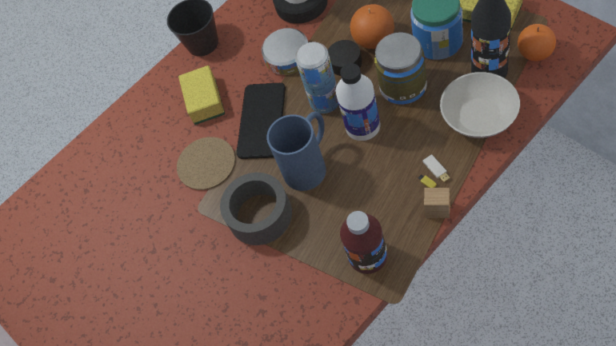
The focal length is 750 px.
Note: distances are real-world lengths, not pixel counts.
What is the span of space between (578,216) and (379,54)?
3.430 feet

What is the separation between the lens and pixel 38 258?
1.244 m

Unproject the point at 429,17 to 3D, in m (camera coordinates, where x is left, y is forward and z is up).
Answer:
(-0.196, 1.208, 0.253)

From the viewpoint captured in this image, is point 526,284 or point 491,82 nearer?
point 491,82

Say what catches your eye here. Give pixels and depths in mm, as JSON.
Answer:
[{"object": "phone", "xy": [259, 118], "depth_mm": 1287}, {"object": "block", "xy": [437, 202], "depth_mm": 1104}, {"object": "coaster", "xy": [206, 163], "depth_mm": 1267}, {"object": "cup", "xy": [191, 21], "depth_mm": 1402}]

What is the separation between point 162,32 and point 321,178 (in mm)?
1584

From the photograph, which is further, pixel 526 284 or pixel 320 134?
pixel 526 284

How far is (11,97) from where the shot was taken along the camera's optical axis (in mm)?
2593

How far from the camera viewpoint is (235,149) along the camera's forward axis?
1.278m

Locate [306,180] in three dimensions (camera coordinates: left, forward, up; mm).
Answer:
(2, 1181, -11)

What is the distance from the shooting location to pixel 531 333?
73.10 inches

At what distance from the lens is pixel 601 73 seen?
179.9 cm

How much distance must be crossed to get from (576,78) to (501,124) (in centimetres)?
15.4

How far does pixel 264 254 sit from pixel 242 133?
228mm

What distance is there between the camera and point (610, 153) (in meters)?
2.020

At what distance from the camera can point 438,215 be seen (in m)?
1.131

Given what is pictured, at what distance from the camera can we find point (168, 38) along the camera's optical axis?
2.589 m
